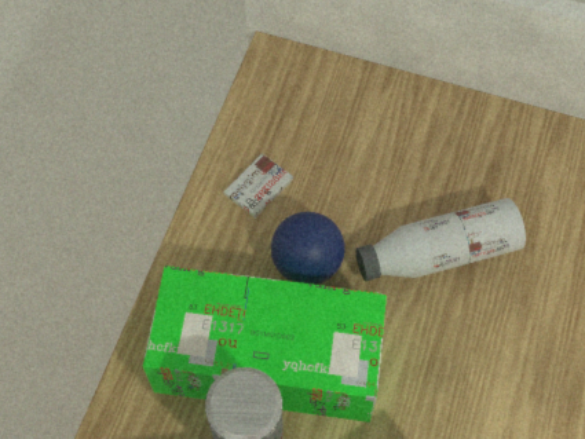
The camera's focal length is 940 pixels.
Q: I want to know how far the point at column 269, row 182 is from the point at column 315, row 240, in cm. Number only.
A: 11.0
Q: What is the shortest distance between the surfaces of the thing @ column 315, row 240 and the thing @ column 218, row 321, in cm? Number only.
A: 1.7
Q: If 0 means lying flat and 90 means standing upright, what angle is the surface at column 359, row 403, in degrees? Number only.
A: 90
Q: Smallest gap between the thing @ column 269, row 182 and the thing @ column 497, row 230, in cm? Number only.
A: 9.6
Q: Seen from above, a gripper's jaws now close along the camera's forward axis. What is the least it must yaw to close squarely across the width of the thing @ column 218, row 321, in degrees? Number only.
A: 8
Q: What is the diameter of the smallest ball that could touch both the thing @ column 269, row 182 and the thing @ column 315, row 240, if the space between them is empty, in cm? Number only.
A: 3.8
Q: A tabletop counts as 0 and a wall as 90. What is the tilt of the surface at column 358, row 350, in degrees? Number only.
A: 0
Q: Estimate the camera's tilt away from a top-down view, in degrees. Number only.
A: 27
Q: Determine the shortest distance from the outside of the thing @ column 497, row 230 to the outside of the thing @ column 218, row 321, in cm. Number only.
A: 3.0
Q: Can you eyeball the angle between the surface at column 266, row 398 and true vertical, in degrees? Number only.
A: 90
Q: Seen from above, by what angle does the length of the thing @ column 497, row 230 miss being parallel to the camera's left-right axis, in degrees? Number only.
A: 16
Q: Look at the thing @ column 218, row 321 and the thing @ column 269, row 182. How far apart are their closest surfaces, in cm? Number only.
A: 8.7
